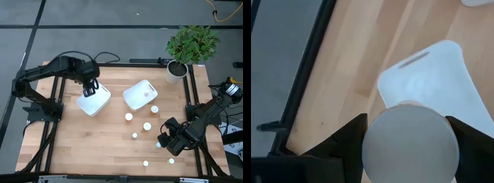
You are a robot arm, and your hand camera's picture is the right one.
1. how far is the spot at pixel (262, 114) from the spot at pixel (252, 40) in real life
About 17.1 inches
2. The pale cap at pixel (409, 147) to the spot at pixel (397, 38), how far?
About 12.2 inches
3. What depth would a depth sensor at the camera report for the pale cap at pixel (409, 147)?
About 3.3 inches
4. From where this photo was taken, how far away is the spot at pixel (252, 40)?
About 45.9 inches
